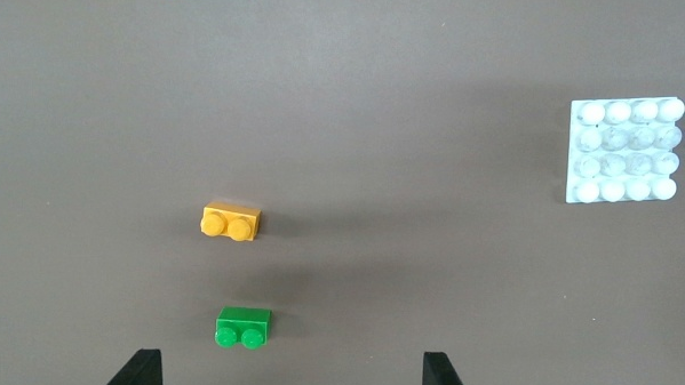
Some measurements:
Which is nearer to bumping into the top border of the picture: the yellow block near [231, 222] or the green brick near [244, 327]?
A) the yellow block
B) the green brick
Answer: A
If the right side of the image is trimmed away right up to the gripper, is the yellow block near [231, 222] removed?
A) yes
B) no
Answer: B
Quick one, camera's view: which side of the green brick near [244, 327] is closer to the gripper, right or left?
A) left
B) right
Answer: B
